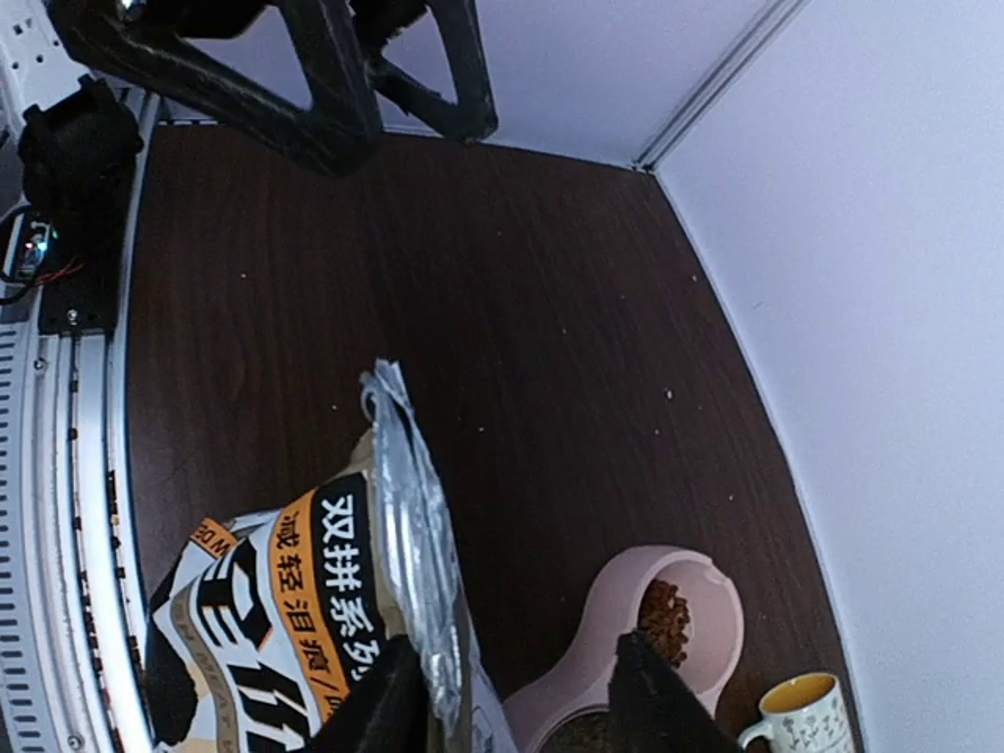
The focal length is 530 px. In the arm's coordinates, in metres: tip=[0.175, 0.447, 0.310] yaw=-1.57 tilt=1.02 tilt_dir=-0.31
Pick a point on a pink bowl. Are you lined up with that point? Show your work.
Pink bowl: pixel (573, 689)
Spot straight below the gripper: (330, 648)
Offset right in the picture ≈ 0.171 m
Offset up in the picture ≈ -0.028 m
Picture right, in the arm's axes = (cos(yaw), sin(yaw)) = (cos(-1.57), sin(-1.57)) = (0.001, -1.000)
Picture up, in the arm's axes = (-sin(yaw), cos(yaw)) = (1.000, 0.001)
Move = offset right × picture right + offset up × picture up = 0.171 × (0.001, -1.000) + (-0.028) × (1.000, 0.001) = (-0.028, -0.171) m
New position = tip + move = (0.175, 0.447) + (-0.028, -0.171) = (0.147, 0.276) m
Length of the move = √((-0.028)² + (-0.171)²) = 0.173 m
Lined up (within 0.02 m)? 0.173 ≥ 0.02, so no
